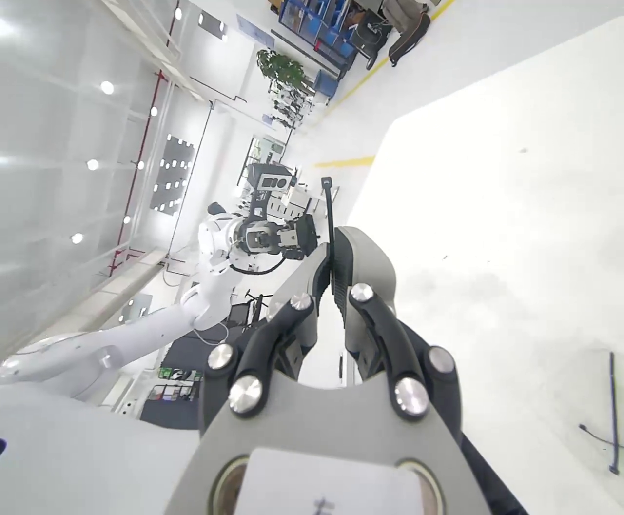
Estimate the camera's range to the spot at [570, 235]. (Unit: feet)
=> 0.9 ft.
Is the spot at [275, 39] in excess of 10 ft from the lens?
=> Yep.
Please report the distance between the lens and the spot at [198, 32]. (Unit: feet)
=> 19.5 ft.
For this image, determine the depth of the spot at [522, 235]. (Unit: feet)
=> 1.0 ft.
